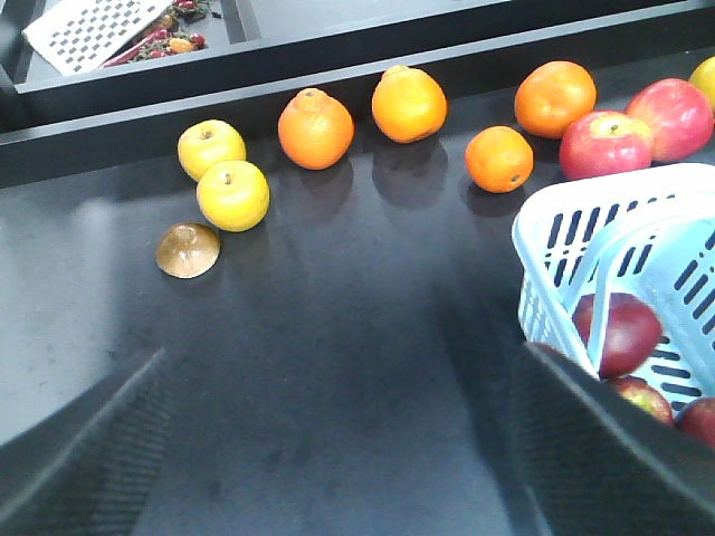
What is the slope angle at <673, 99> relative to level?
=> 20°
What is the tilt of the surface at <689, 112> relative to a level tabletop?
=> 36°
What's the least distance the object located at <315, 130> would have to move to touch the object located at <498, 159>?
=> 14 centimeters
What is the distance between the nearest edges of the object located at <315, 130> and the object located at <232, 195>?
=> 6 centimeters
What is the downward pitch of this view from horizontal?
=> 54°
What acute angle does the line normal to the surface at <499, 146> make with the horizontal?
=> 70°
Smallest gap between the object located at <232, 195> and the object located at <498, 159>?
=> 23 centimeters
